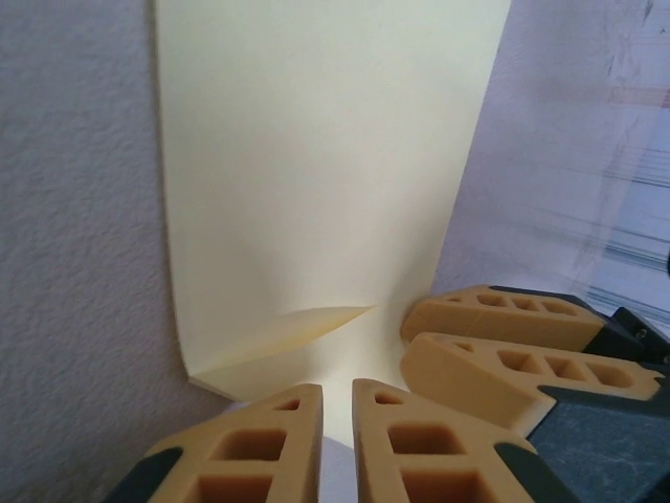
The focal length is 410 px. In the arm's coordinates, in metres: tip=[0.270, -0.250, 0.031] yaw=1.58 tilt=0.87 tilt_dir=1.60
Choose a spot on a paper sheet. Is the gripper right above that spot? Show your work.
Paper sheet: at (319, 119)
Spot straight below the gripper: (283, 365)
Offset right in the image ≈ 0.013 m
Offset up in the image ≈ 0.059 m
Image right, in the arm's axes = (cos(yaw), sin(yaw)) = (cos(1.58), sin(1.58)) = (-0.009, 1.000)
Image up, in the arm's axes = (-sin(yaw), cos(yaw)) = (-1.000, -0.009)
Move = offset right × image right + offset up × image up = 0.013 × (-0.009, 1.000) + 0.059 × (-1.000, -0.009) = (-0.059, 0.012) m
Goal = tip + move = (0.270, -0.250) + (-0.059, 0.012) = (0.211, -0.238) m
Length of the move = √((-0.059)² + 0.012²) = 0.060 m
Lined up (within 0.02 m)? 0.060 ≥ 0.02, so no
